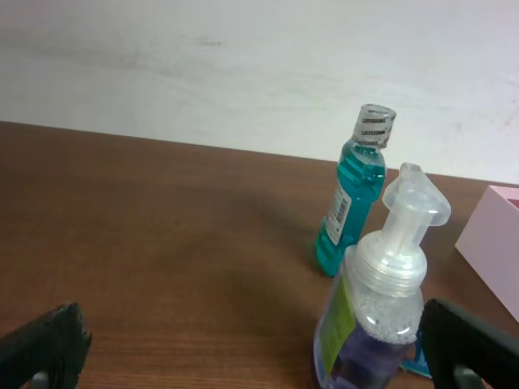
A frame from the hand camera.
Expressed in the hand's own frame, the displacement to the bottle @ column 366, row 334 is two inches to the right, three inches down and three inches forward.
